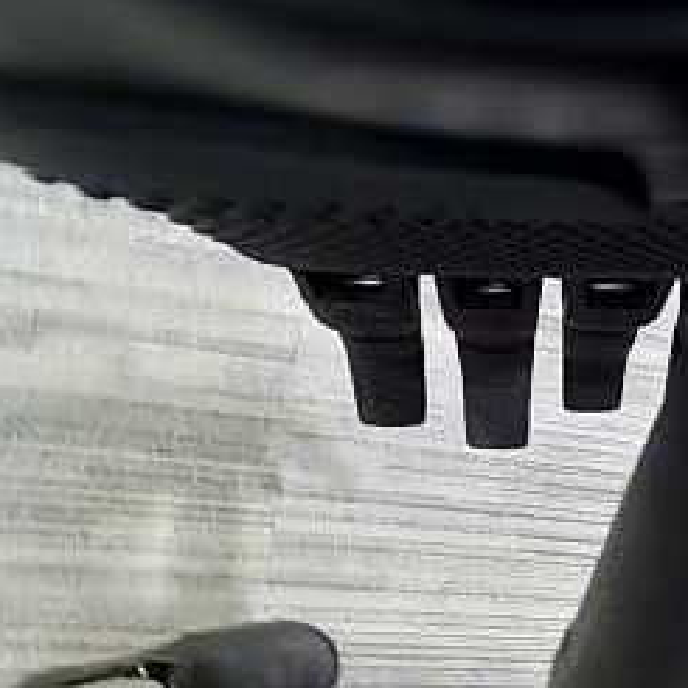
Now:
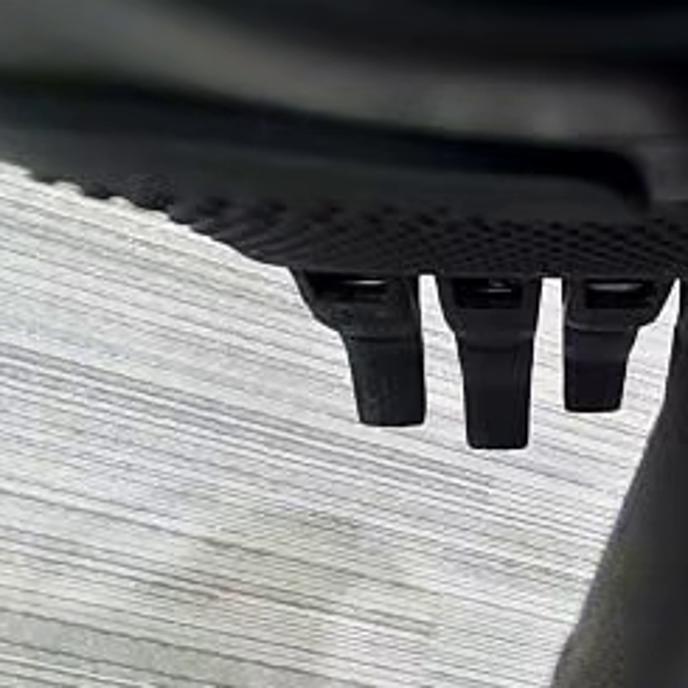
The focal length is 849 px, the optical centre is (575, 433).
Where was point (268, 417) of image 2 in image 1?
hidden
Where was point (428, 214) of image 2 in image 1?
on the gripper
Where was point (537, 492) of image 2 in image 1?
hidden
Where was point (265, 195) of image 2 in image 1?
on the gripper
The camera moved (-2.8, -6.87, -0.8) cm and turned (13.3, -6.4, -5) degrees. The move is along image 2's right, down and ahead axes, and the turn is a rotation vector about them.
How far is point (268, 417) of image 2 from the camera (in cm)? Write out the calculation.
Match in image 1: hidden, so can't triangulate
Estimated depth ~ 63.3 cm
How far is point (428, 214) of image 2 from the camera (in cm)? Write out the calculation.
Match in image 1: it moves with the camera, so can't triangulate
Estimated depth ~ 7.2 cm
